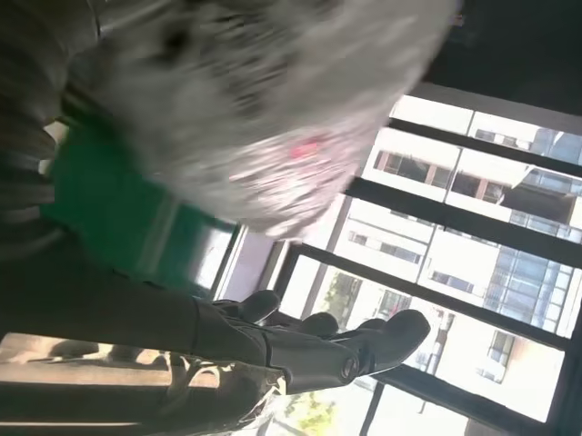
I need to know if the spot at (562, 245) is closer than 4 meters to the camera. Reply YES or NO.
YES
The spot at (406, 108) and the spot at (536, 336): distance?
approx 1.32 meters
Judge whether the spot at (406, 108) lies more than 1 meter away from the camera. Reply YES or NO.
YES
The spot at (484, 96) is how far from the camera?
The spot at (484, 96) sits about 0.35 meters away.
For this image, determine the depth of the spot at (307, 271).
2.12 meters.
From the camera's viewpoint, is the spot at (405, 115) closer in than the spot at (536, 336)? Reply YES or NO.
NO
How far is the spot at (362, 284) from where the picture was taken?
Depth: 2.00 meters.
